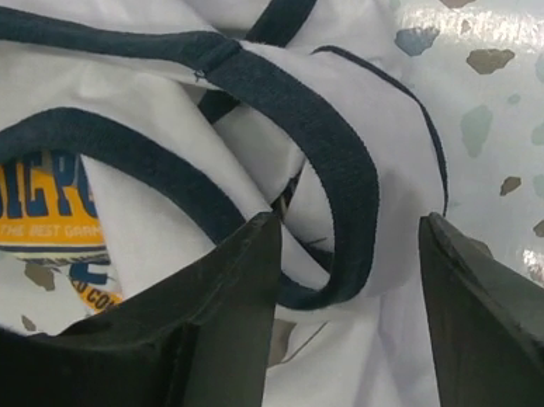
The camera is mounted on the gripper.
- the surface at (537, 48) vs the surface at (453, 279) closest: the surface at (453, 279)
- distance from the surface at (242, 79) to the surface at (203, 150): 4 cm
- the surface at (26, 247) distance from viewpoint: 24 cm
- lens-to-surface at (152, 211) distance: 19 cm
- the surface at (96, 55) distance from lens: 19 cm
- the surface at (203, 150) vs the surface at (242, 79) closest: the surface at (242, 79)
